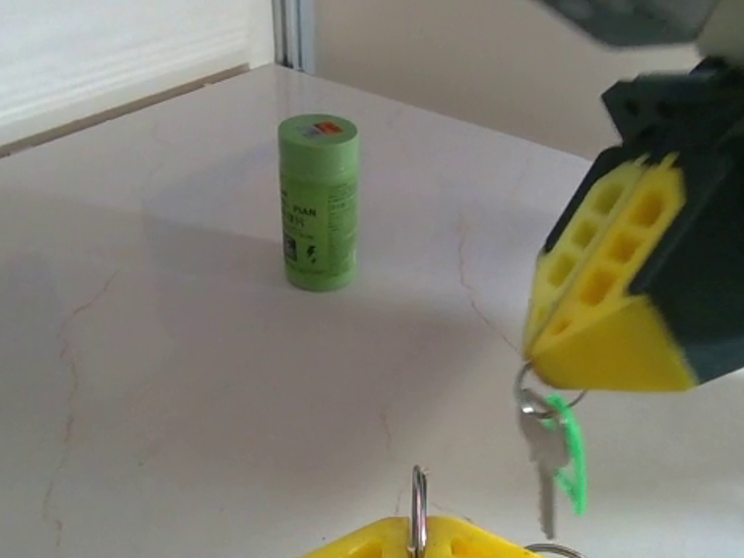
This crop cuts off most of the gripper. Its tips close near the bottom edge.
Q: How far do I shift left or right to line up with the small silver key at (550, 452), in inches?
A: 2.9 in right
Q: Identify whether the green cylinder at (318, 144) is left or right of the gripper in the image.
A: left
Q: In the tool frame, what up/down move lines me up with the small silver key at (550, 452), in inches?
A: 5.4 in down
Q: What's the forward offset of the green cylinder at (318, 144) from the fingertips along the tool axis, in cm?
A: around 30.3 cm
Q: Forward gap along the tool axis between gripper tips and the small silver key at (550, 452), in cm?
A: around 20.3 cm
